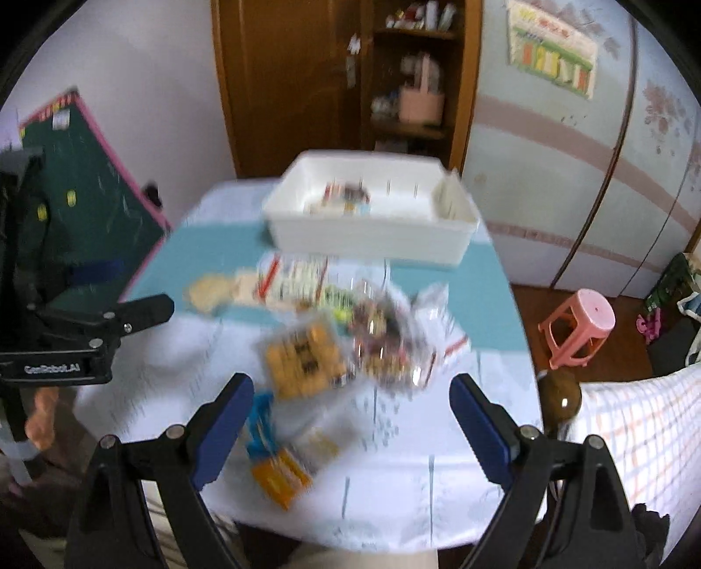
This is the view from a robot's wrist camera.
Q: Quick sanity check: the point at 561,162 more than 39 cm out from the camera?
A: yes
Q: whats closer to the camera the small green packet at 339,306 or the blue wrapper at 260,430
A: the blue wrapper
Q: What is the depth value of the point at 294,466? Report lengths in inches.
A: 8.3 in
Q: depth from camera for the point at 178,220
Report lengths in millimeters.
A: 1124 mm
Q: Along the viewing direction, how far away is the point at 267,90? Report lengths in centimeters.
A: 115.7 cm
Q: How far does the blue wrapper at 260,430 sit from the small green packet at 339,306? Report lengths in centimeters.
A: 17.5 cm
